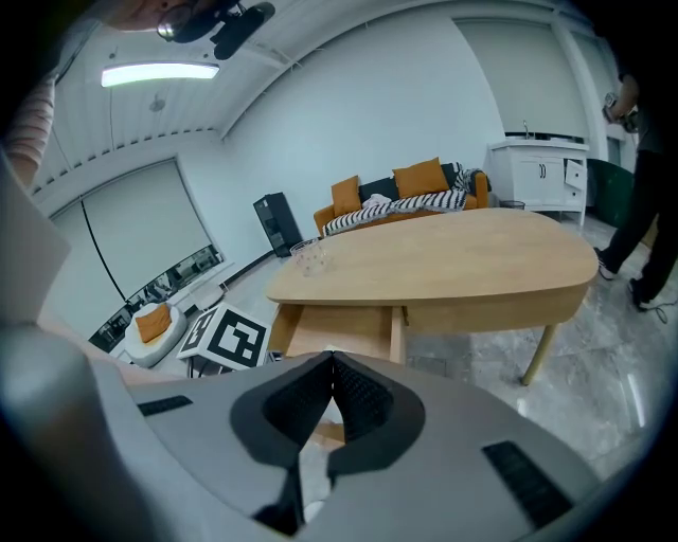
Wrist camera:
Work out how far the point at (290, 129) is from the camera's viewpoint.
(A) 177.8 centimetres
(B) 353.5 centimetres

(A) 177.8 centimetres

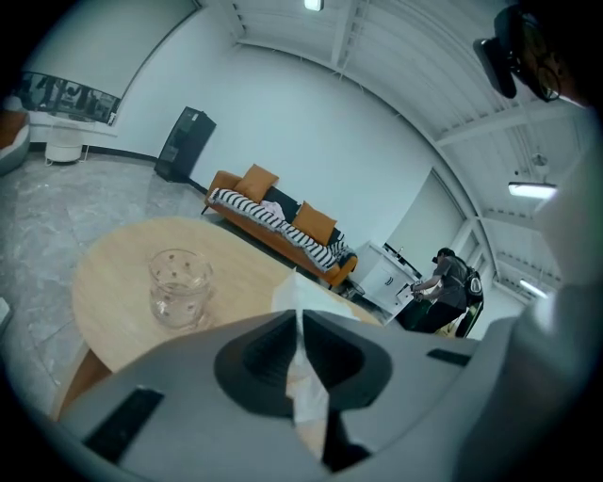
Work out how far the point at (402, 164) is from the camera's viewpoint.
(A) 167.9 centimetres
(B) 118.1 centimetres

(A) 167.9 centimetres

